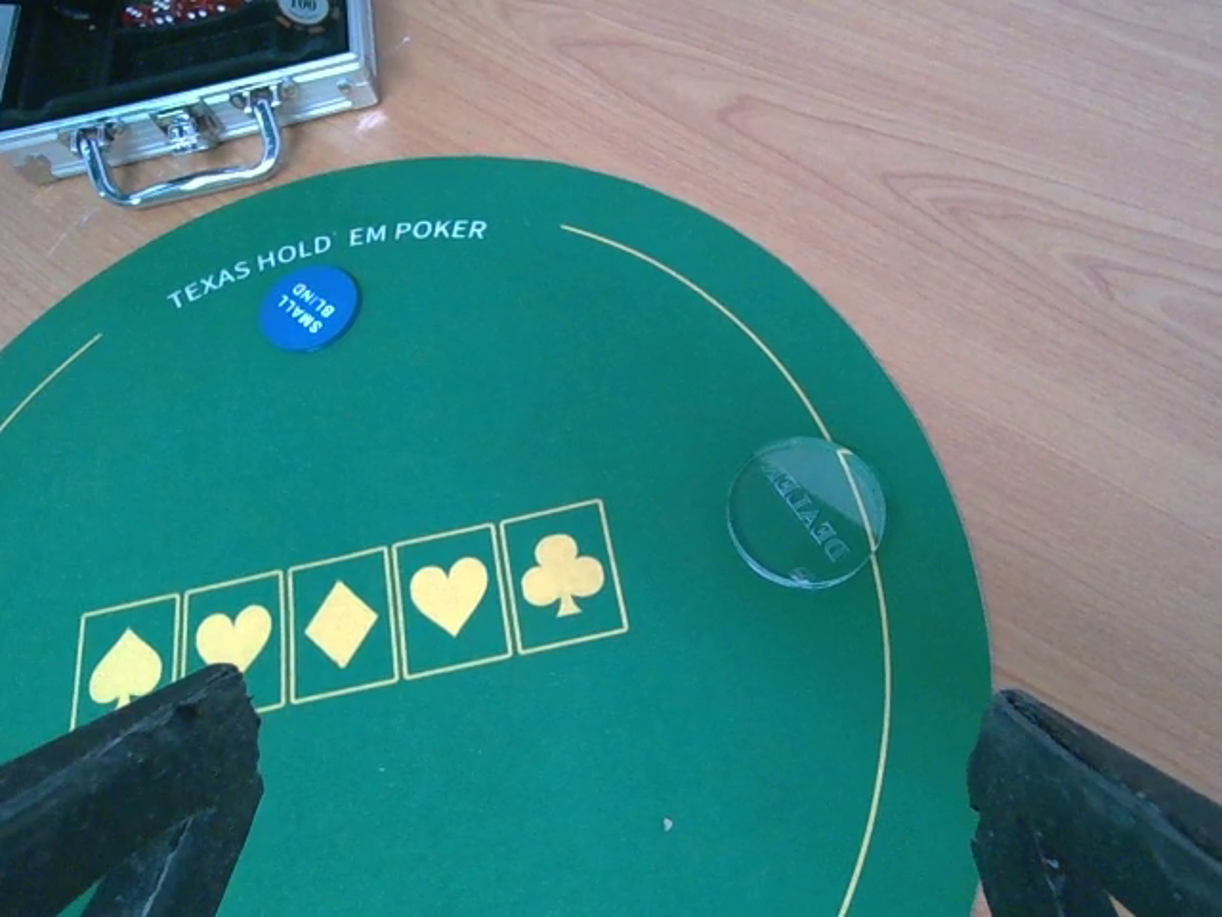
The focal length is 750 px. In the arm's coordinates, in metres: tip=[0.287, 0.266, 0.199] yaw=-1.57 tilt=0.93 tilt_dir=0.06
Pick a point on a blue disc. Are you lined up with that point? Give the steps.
Blue disc: pixel (308, 314)
Going straight down, the gripper lands at: (669, 772)
Error right in the image: about -0.165 m
Error up in the image: about 0.203 m
Image right, in the arm's axes = (cos(yaw), sin(yaw)) = (cos(-1.57), sin(-1.57)) = (0.001, -1.000)
Image up, in the arm's axes = (-sin(yaw), cos(yaw)) = (1.000, 0.001)
Move = error right * image right + error up * image up = -0.165 * (0.001, -1.000) + 0.203 * (1.000, 0.001) = (0.203, 0.165) m
New position = tip + move = (0.287, 0.266) + (0.203, 0.165) = (0.490, 0.431) m
Length of the move = sqrt(0.203^2 + 0.165^2) = 0.262 m
Lined up (within 0.02 m)? 0.262 >= 0.02, so no
